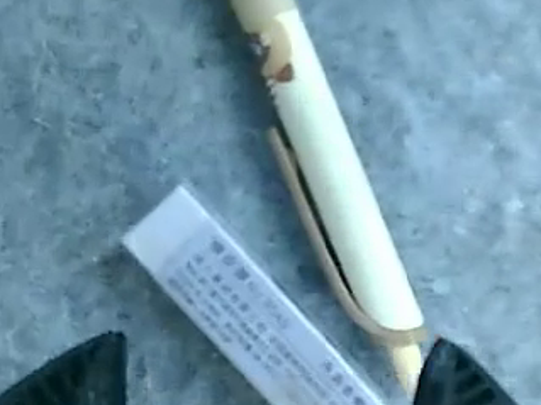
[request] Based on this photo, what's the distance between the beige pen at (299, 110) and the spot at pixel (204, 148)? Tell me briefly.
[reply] approx 0.8 inches
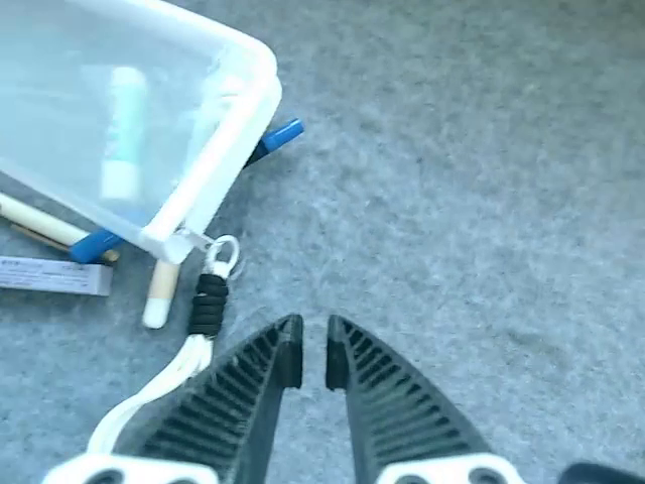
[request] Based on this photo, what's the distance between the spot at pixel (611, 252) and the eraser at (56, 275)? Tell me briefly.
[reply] approx 11.9 inches
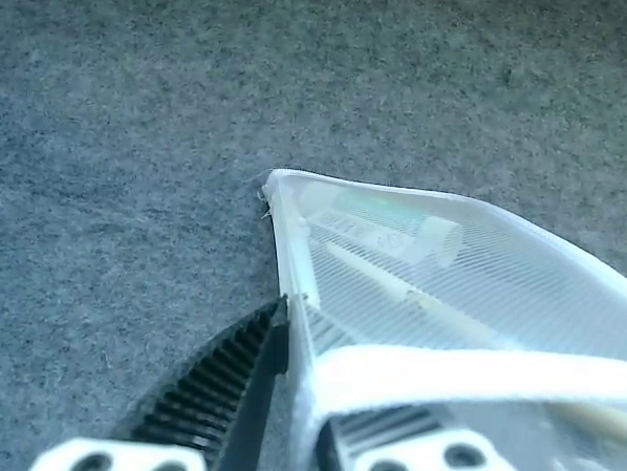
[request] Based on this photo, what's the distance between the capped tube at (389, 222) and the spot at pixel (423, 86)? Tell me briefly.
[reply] approx 4.2 inches
